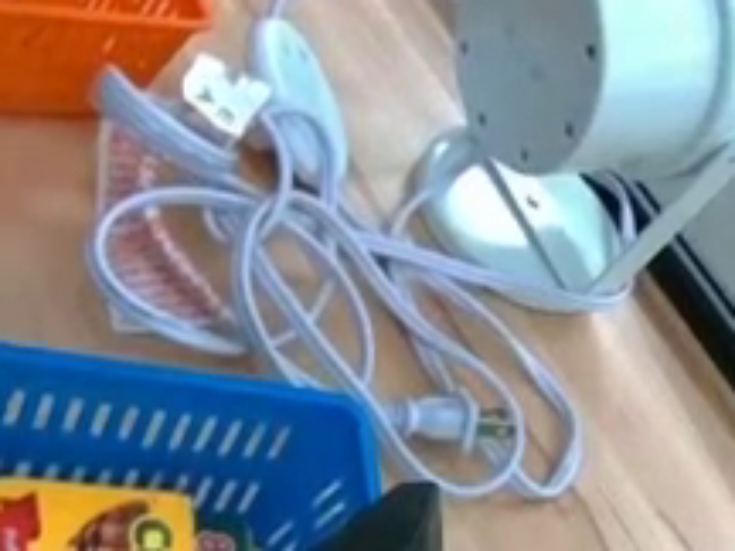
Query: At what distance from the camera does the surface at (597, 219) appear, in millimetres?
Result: Roughly 516 mm from the viewpoint.
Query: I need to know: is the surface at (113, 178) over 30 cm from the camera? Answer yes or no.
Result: Yes.
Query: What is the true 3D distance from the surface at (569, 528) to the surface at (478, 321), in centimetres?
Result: My estimate is 9.4 cm.
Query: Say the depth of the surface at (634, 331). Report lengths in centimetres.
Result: Estimated at 49.6 cm.
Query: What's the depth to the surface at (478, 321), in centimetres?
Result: Roughly 45.0 cm.
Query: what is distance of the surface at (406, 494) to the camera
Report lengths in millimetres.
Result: Approximately 102 mm.
